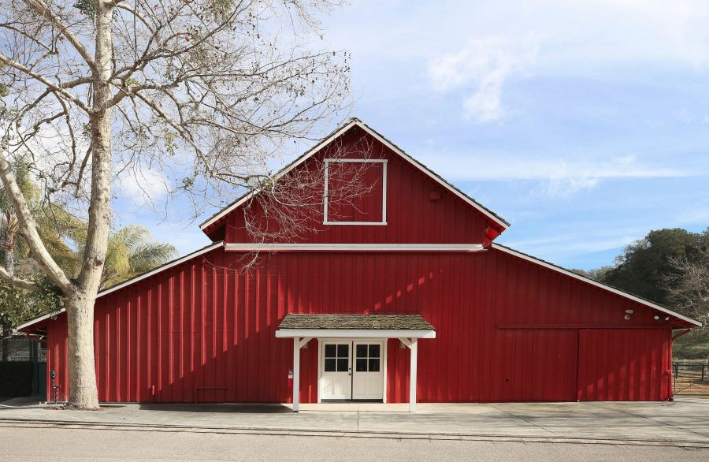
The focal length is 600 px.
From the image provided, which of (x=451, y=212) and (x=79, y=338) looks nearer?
(x=79, y=338)

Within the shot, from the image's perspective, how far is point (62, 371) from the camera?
16719 millimetres

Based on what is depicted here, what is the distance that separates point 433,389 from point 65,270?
19464mm

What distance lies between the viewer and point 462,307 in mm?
17203

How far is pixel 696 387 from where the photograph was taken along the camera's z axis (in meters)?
23.0

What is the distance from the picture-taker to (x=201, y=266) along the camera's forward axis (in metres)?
16.9

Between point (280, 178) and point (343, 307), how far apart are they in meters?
4.00

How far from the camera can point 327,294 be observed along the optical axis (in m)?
17.0

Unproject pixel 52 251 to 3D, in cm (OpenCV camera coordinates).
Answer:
(-1383, 96, 2756)

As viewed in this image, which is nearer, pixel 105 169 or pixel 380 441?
pixel 380 441

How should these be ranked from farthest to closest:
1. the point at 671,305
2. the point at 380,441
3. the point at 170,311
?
the point at 671,305 → the point at 170,311 → the point at 380,441

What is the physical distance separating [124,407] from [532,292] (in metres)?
11.6

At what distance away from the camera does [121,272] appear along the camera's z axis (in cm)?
3056

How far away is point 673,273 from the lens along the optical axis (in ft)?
144

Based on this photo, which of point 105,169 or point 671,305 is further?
point 671,305

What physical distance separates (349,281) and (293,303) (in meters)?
1.70

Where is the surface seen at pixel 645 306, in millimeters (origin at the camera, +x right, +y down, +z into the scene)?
(8349, 2158, 17266)

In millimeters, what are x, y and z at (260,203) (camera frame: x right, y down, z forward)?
(-2470, -734, 15797)

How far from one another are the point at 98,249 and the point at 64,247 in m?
14.8

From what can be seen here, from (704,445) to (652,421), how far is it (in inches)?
95.1

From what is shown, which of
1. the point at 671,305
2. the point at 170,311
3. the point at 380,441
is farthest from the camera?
the point at 671,305

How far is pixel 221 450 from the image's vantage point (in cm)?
1109

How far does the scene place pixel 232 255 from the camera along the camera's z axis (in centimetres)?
1702
